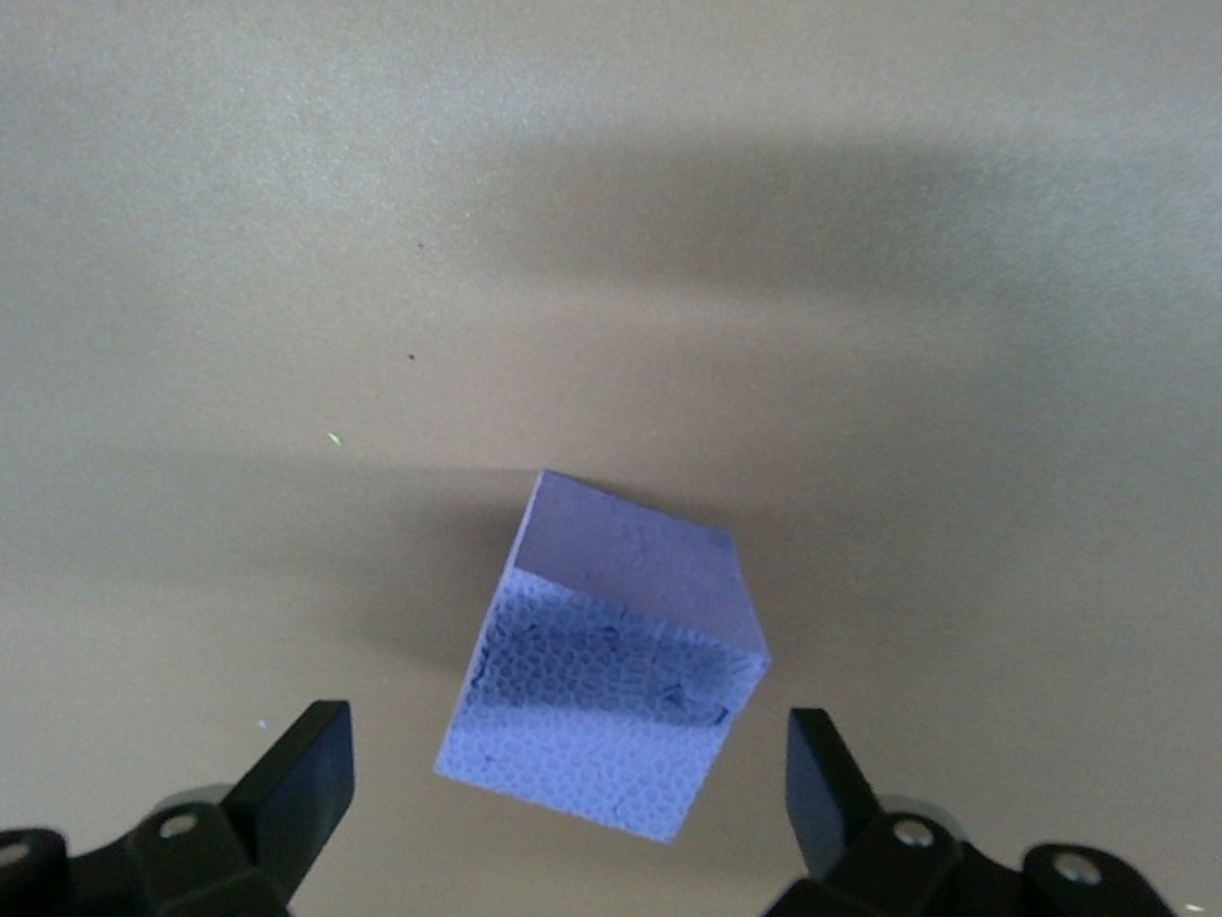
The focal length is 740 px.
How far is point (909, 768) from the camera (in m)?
0.248
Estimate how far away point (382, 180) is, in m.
0.184
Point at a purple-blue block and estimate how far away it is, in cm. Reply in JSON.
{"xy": [621, 654], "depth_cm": 16.1}
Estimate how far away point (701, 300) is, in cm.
19.4
